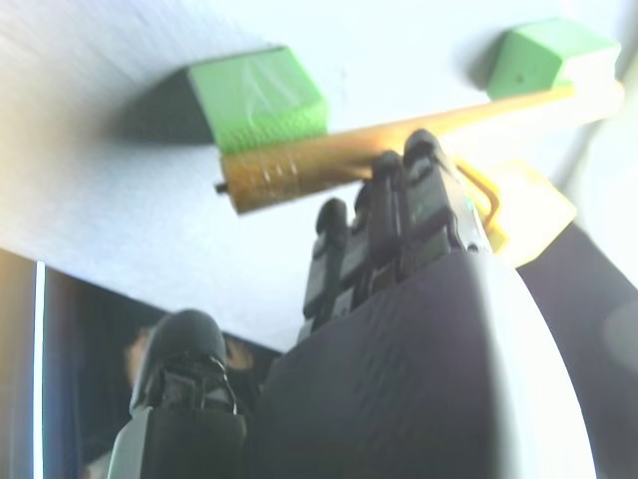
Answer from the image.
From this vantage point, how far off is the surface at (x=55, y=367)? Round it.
The depth is 43 cm.
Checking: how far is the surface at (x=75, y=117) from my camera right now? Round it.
It's 18 cm away.
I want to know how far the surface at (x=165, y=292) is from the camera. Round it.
It's about 33 cm away.
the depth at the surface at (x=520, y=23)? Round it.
The depth is 26 cm.
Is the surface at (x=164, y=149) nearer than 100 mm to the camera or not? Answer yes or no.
No
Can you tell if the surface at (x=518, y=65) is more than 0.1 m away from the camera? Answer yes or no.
Yes
